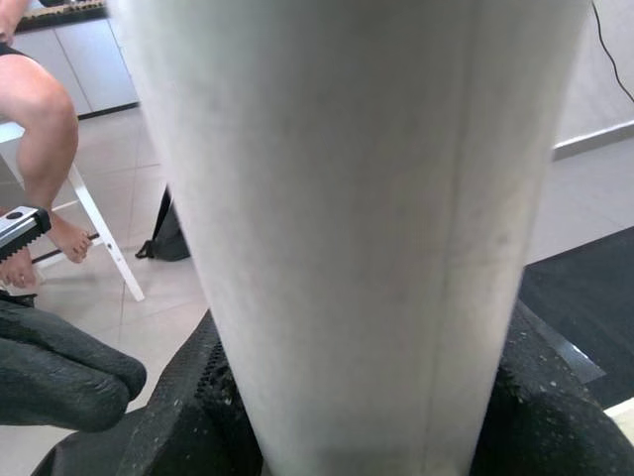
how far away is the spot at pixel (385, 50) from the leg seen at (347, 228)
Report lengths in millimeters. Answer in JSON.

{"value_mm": 18}

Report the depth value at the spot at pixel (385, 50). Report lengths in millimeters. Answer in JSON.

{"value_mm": 36}

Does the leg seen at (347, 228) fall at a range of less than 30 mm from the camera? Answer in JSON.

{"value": false}

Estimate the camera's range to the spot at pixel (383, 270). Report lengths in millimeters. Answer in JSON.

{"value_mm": 47}

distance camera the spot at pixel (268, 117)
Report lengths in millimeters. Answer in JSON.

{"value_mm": 39}

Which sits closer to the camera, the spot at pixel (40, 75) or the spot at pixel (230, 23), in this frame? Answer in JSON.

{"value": "spot at pixel (230, 23)"}

